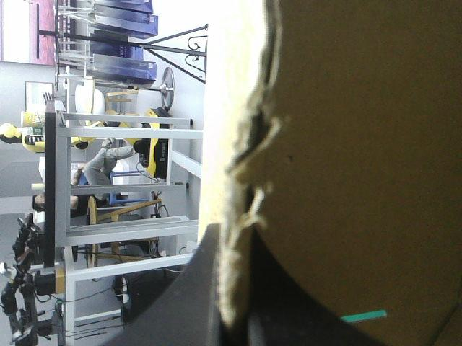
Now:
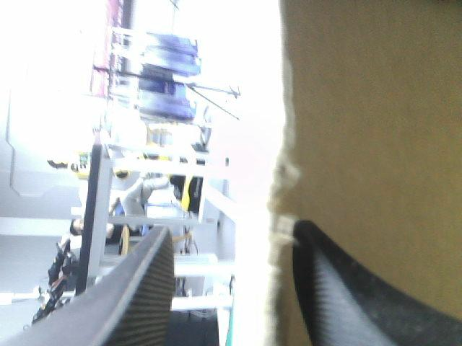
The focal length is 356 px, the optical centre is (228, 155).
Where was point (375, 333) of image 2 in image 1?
on the gripper
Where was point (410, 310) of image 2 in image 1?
on the gripper
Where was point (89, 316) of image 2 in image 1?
on the gripper
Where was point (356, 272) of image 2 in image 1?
on the gripper
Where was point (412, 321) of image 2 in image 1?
on the gripper
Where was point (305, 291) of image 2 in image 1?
on the gripper
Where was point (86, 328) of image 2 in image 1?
on the gripper
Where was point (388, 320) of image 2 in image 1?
on the gripper
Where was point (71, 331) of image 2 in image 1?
on the gripper
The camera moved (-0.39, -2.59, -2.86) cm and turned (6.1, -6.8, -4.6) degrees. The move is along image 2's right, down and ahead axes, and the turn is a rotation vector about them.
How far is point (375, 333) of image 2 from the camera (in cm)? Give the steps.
Same point in image 1: it moves with the camera, so can't triangulate
Estimated depth: about 6.0 cm
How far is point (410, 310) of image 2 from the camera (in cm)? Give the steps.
Same point in image 1: it moves with the camera, so can't triangulate
Estimated depth: about 6.8 cm
